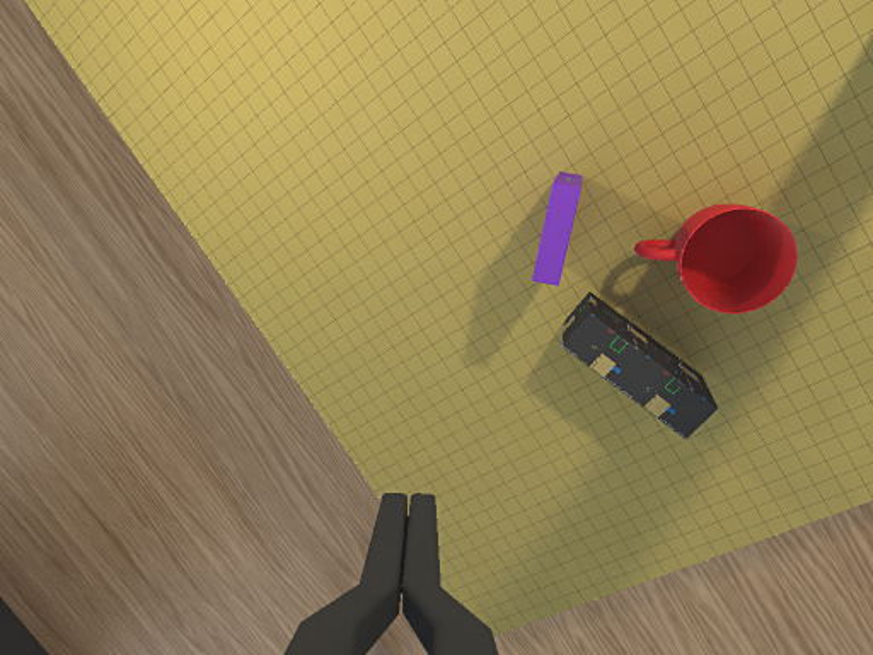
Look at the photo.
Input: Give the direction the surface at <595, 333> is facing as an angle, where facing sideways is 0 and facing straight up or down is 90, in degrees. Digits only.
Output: 89
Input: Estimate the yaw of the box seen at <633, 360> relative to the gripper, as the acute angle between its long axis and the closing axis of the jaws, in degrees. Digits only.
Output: 34
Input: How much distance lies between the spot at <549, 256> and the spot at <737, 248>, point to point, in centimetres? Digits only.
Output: 21.0
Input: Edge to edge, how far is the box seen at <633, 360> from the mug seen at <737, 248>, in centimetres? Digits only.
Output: 6.0
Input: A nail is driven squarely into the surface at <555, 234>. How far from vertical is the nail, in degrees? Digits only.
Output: 0
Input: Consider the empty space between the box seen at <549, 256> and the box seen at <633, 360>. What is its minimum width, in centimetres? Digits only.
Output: 4.5
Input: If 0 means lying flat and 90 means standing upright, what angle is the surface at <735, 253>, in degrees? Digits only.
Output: 0
